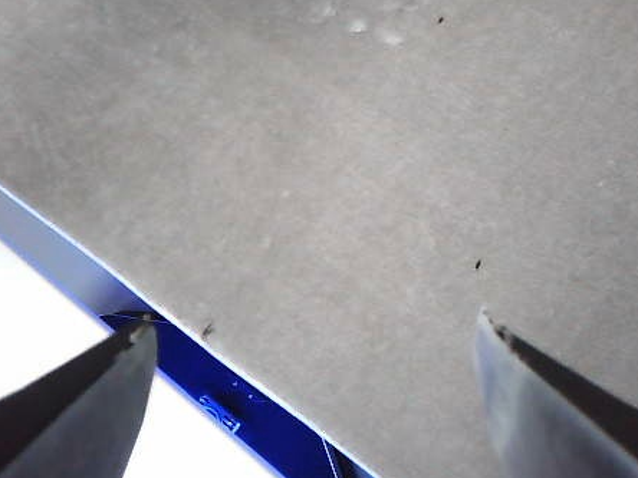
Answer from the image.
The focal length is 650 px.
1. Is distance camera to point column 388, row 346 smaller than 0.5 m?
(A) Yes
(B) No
(A) Yes
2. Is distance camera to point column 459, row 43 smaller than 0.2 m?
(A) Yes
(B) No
(B) No
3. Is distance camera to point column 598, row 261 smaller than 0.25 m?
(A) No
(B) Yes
(A) No
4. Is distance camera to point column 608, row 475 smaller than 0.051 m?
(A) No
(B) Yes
(A) No
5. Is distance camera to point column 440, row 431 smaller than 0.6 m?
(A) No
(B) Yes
(B) Yes
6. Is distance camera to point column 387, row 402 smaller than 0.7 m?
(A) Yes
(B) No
(A) Yes
